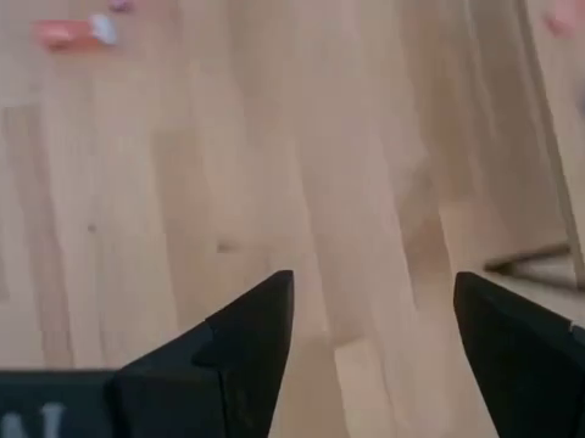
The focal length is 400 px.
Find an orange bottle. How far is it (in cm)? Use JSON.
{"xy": [61, 34], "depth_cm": 38.2}
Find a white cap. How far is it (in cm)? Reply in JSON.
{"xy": [104, 31], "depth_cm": 38.3}
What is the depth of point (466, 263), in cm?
43.2
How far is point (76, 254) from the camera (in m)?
0.367
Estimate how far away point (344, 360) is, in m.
0.397
